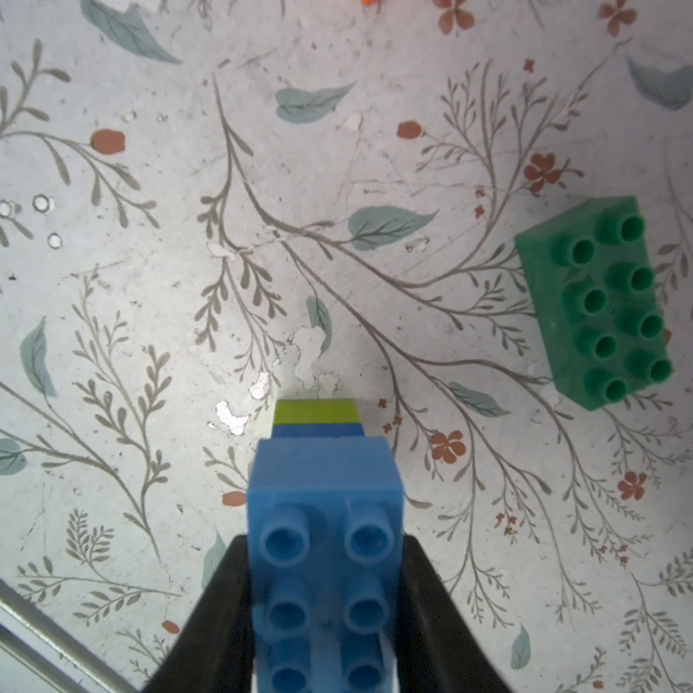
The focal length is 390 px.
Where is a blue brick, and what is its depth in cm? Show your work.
Location: (326, 494)
Opposite edges: (250, 565), (400, 565)
Span in pixels = 400 - 250 = 150 px
Actual span ≈ 2.9 cm
Depth = focal length · actual span / span in pixels = 390 · 2.9 / 150 = 7.5 cm
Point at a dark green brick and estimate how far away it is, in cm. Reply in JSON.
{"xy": [584, 253], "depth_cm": 12.6}
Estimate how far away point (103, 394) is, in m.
0.150
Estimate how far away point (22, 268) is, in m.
0.137
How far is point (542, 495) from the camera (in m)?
0.173
